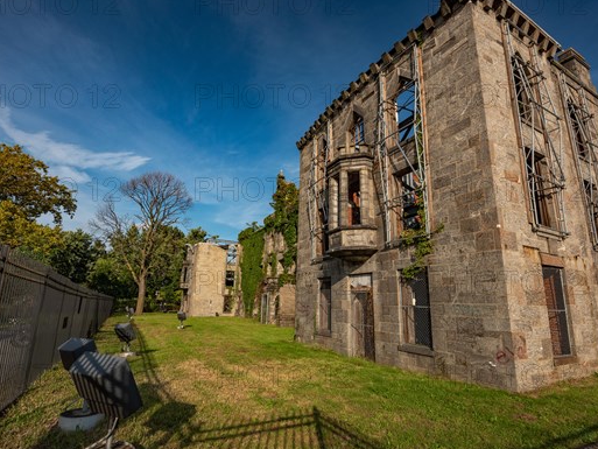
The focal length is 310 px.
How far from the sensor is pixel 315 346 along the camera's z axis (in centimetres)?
1374

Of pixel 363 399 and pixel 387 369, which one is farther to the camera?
pixel 387 369

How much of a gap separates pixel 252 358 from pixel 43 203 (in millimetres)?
24428

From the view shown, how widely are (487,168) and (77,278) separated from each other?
47.5 metres

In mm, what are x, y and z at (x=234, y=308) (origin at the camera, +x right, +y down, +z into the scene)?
(-7424, 9820, 36921)

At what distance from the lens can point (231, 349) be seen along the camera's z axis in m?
12.5

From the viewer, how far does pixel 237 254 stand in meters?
39.0

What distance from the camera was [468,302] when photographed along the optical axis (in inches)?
310

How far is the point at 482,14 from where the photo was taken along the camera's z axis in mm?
9300

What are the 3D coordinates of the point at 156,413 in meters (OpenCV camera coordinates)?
(-2.42, 3.23, 5.46)

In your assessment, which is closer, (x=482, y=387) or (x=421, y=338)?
(x=482, y=387)

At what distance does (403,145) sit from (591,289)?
733 cm

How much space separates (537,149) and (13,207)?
30094 mm

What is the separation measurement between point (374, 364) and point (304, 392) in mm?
4159

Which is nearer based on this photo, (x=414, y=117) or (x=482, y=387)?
(x=482, y=387)

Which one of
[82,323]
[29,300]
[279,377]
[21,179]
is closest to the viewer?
[29,300]

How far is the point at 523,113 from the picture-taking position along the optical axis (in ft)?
31.7

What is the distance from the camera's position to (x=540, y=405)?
20.1 ft

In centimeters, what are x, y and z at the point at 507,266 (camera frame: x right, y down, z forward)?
(500, 101, 732)

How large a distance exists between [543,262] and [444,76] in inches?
244

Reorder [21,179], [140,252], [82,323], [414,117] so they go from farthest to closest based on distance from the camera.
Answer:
[140,252] → [21,179] → [82,323] → [414,117]

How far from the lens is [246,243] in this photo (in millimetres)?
33976

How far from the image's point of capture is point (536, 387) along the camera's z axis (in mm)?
7088
